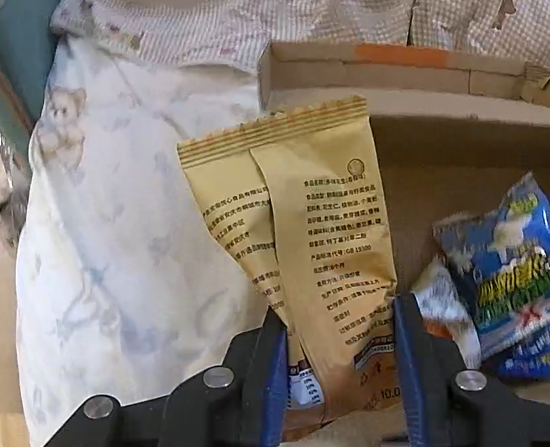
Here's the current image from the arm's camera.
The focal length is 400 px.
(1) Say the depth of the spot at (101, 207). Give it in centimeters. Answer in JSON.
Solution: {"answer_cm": 37.3}
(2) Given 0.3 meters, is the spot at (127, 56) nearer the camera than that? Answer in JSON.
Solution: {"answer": false}
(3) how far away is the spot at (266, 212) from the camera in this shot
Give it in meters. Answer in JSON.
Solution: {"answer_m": 0.107}
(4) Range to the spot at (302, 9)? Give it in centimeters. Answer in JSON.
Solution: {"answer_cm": 48.9}
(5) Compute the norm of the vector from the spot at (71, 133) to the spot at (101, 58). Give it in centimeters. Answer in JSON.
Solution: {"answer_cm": 12.1}
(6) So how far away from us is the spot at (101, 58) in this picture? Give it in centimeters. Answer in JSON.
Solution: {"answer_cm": 47.1}
